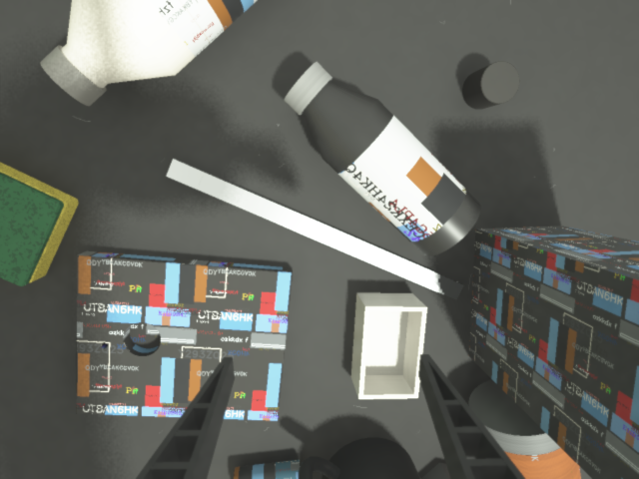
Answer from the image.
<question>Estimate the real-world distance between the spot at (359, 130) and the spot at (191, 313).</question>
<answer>16.6 centimeters.</answer>
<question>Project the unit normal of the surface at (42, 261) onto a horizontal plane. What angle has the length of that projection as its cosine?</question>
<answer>1°.</answer>
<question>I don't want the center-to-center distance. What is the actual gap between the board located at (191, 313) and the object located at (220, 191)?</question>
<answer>2.6 centimeters.</answer>
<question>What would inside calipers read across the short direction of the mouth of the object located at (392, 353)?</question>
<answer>3.7 centimeters.</answer>
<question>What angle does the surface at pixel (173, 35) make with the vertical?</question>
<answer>38°.</answer>
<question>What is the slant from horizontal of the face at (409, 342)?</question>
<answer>88°.</answer>
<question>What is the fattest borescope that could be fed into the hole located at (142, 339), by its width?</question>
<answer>2.5 centimeters.</answer>
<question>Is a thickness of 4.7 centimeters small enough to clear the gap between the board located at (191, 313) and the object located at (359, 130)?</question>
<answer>Yes.</answer>
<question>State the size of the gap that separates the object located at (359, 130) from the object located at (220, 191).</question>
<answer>1.5 centimeters.</answer>
